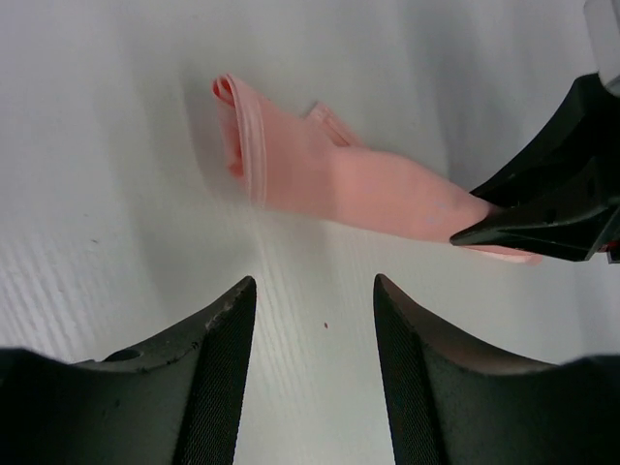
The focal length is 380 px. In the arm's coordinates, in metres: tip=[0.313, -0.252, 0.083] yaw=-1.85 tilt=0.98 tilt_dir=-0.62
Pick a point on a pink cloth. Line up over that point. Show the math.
Pink cloth: at (306, 167)
Spot straight below the gripper: (255, 269)
Offset right in the image ~ 0.013 m
Offset up in the image ~ 0.052 m
Image right, in the arm's axes = (cos(yaw), sin(yaw)) = (cos(-1.85), sin(-1.85)) = (-0.276, -0.961)
Image up, in the arm's axes = (-sin(yaw), cos(yaw)) = (0.961, -0.276)
Move = offset right * image right + offset up * image up = 0.013 * (-0.276, -0.961) + 0.052 * (0.961, -0.276) = (0.046, -0.027) m
New position = tip + move = (0.313, -0.252) + (0.046, -0.027) = (0.359, -0.279) m
Length of the move = sqrt(0.046**2 + (-0.027)**2) = 0.053 m
Lined up before the move (within 0.02 m)? 0.053 >= 0.02, so no
